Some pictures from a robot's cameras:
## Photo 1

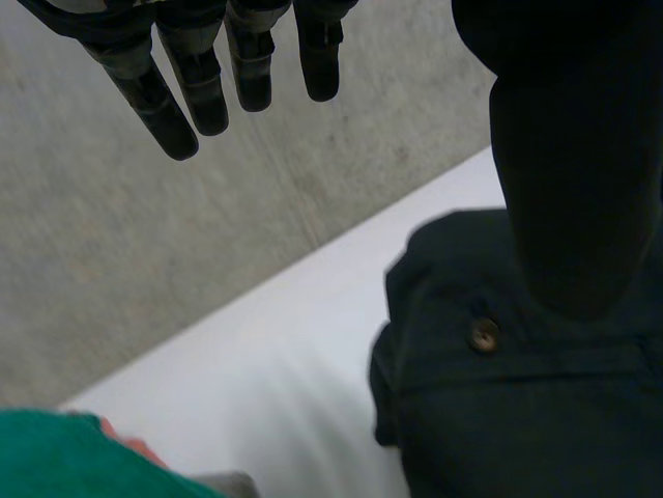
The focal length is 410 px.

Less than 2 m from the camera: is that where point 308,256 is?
yes
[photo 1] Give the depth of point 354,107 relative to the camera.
approx. 0.667 m
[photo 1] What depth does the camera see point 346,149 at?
approx. 0.676 m
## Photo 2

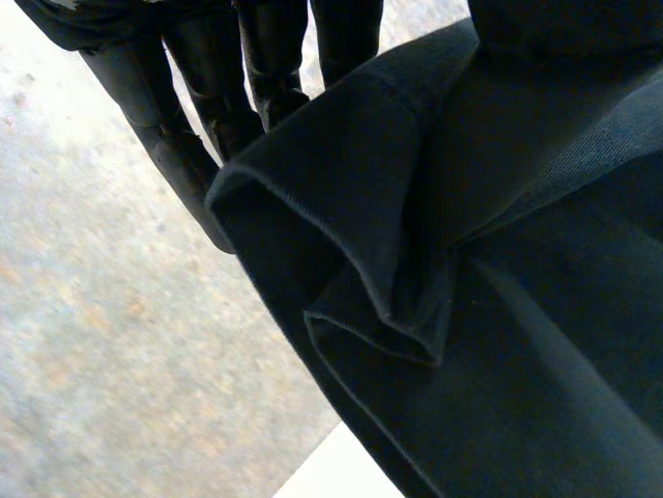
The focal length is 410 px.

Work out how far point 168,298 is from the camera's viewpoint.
approx. 0.692 m
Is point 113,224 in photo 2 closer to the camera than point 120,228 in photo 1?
no
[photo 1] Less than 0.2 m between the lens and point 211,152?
no
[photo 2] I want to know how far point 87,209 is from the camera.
approx. 0.649 m
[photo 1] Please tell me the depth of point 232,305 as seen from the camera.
approx. 0.636 m
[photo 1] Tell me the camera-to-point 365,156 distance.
approx. 0.694 m
